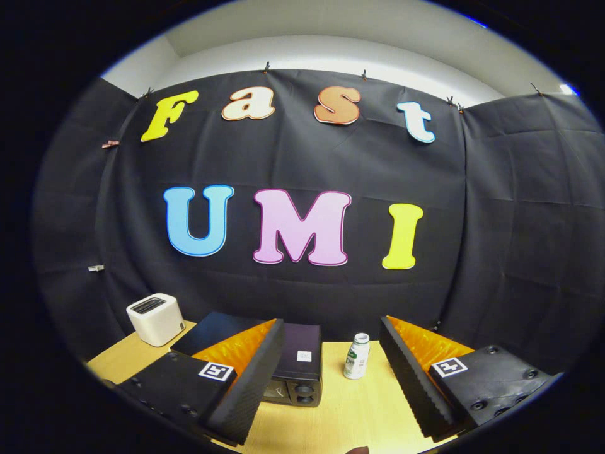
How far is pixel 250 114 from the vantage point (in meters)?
0.81

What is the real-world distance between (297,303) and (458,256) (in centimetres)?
84.2

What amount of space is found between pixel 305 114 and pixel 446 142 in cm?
75.6

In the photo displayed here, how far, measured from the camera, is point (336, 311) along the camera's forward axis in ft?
2.68

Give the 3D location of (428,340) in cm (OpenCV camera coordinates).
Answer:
(6.9, 7.5, 8.3)

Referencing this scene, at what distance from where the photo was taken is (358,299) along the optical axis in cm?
81.8

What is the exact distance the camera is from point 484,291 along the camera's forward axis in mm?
618

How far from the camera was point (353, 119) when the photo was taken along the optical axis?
2.690ft

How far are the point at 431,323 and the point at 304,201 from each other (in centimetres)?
96.4

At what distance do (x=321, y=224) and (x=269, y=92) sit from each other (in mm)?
796

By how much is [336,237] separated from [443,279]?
0.62 metres

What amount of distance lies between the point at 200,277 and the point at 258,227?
1.210 feet

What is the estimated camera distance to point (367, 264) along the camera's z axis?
2.681ft

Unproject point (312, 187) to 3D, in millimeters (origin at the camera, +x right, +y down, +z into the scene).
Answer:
(38, -181, 812)

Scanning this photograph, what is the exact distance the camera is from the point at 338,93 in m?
0.81

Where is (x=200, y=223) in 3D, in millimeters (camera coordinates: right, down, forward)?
(-439, -21, 805)

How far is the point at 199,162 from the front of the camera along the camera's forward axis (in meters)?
0.80

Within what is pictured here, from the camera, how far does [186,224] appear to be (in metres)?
0.80
